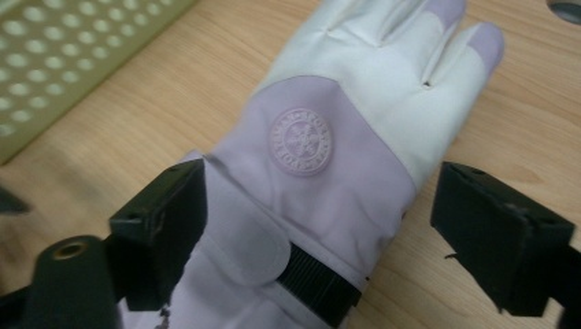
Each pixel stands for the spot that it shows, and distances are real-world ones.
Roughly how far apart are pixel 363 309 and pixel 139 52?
275 mm

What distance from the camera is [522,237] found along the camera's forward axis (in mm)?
62

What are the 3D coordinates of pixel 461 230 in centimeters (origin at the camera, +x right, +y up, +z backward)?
(4.7, -1.9, -8.2)

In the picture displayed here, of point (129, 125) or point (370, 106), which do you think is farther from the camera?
point (129, 125)

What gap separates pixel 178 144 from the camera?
8.74 inches

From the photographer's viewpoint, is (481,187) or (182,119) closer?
(481,187)

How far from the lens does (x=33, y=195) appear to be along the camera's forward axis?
0.217m

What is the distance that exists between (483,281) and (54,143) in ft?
0.952

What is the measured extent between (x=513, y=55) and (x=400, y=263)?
18.1 cm

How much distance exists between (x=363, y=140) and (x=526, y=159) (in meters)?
0.128

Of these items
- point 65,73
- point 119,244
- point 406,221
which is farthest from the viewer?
point 65,73

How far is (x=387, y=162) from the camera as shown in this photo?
0.426ft

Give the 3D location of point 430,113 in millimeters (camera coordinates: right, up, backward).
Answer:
(63, 23, -132)

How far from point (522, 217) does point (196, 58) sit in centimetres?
25.7

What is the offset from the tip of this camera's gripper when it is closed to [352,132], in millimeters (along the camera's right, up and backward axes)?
(20, 21, -22)

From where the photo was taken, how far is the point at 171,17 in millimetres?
279

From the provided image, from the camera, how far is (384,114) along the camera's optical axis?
13.5 centimetres

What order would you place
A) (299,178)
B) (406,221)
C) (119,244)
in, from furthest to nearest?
1. (406,221)
2. (299,178)
3. (119,244)

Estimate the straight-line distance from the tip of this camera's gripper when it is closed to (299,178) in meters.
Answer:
0.018

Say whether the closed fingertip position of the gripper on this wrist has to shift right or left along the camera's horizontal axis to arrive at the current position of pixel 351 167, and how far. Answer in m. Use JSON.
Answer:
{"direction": "right", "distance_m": 0.018}

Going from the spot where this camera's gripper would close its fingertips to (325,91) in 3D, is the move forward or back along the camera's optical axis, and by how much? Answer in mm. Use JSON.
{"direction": "forward", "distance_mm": 26}

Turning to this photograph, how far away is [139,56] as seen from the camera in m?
0.267

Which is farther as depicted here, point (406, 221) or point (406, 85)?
point (406, 221)

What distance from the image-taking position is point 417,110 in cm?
13.3

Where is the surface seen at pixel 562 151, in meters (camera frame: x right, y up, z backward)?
(0.171, 0.008, -0.186)

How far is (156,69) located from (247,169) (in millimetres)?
176

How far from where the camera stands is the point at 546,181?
0.179 metres
